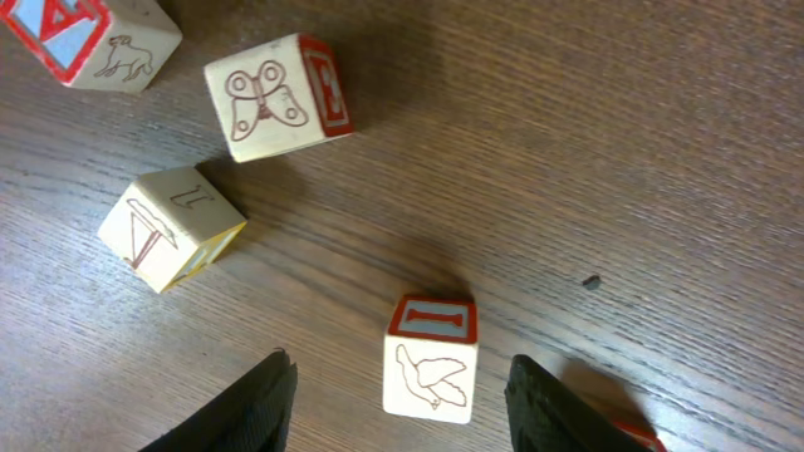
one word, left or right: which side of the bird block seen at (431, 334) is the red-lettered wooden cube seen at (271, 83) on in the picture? left
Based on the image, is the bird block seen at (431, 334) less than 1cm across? Nope.
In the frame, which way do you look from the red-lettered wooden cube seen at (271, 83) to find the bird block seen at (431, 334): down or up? down
